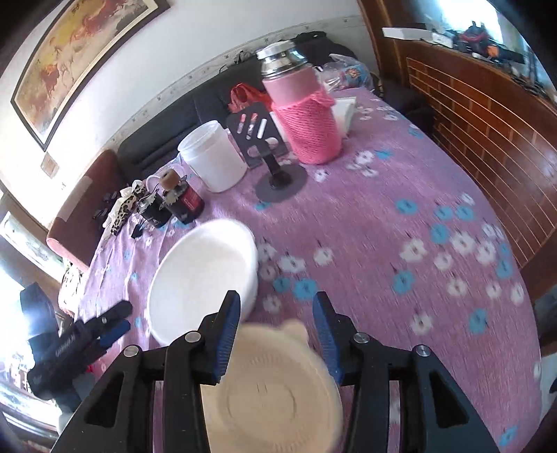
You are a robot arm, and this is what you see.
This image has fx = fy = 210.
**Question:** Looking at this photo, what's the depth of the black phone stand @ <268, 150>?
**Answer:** 269 millimetres

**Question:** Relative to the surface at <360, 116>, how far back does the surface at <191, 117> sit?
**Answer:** 837 millimetres

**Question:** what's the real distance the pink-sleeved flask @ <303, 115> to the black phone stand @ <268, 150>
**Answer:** 67 millimetres

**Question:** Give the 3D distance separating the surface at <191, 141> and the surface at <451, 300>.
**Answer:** 410 millimetres

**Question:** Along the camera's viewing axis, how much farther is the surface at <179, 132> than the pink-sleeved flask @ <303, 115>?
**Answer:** 982 millimetres

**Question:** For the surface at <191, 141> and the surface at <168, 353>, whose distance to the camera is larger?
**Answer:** the surface at <191, 141>

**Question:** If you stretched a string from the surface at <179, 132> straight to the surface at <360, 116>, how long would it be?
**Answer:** 1302 millimetres

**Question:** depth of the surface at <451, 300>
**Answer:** 140 millimetres

